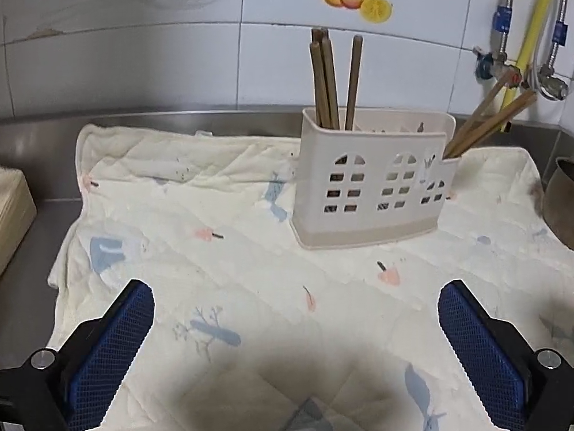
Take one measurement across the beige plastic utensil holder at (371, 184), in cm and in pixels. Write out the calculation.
Actual span: about 15.8 cm
Edge pixels: (374, 244), (377, 108)
Apparent span = sqrt((377 - 374)^2 + (244 - 108)^2) = 136 px
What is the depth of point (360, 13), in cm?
42.7
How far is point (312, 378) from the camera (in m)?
0.253
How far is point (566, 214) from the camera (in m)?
0.419
